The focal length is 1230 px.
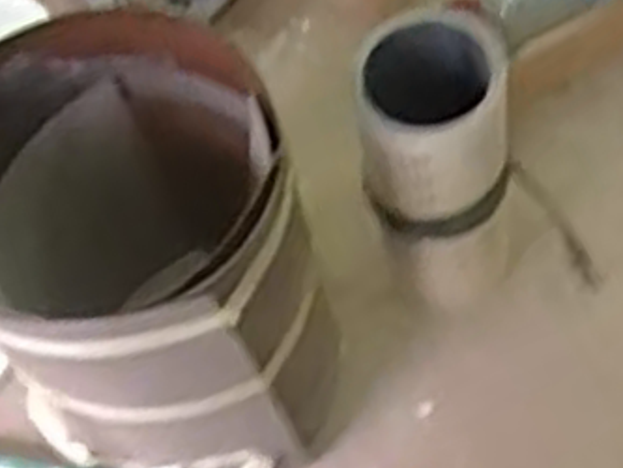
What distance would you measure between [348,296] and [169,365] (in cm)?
37.8

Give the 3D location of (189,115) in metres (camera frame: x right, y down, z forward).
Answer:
(-0.097, -0.096, 1.000)

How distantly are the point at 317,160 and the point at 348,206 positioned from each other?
0.06 m

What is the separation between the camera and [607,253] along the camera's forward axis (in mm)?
1130

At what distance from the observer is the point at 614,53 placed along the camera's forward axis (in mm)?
1282

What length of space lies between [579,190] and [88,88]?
48.2 cm

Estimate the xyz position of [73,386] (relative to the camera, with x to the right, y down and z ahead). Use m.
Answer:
(-0.165, 0.105, 0.901)

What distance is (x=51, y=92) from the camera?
96.4 centimetres

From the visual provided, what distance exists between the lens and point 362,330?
121.1cm

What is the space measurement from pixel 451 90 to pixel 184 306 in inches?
10.28

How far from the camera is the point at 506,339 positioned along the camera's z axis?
111.9 cm

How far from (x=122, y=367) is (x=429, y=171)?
264 mm

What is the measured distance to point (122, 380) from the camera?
2.916ft

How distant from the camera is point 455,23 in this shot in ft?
3.05

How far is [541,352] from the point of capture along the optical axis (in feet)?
3.65

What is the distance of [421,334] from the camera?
1133 mm

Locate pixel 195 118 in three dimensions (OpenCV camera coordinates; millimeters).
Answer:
(-93, -93, 1003)
